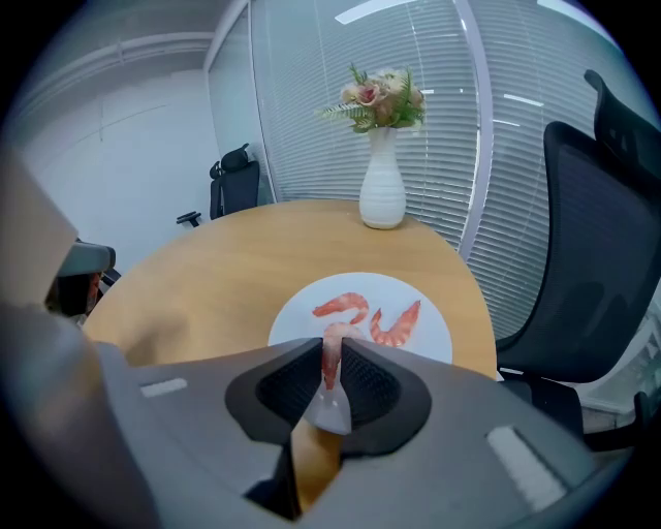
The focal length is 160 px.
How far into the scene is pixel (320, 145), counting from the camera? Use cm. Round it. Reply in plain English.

Depth: 59 centimetres.

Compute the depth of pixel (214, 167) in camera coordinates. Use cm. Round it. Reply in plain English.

I'd say 132 centimetres.

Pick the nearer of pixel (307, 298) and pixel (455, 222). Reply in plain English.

Pixel (307, 298) is the nearer one.

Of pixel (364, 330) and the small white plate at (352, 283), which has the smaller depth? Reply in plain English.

Pixel (364, 330) is nearer the lens.

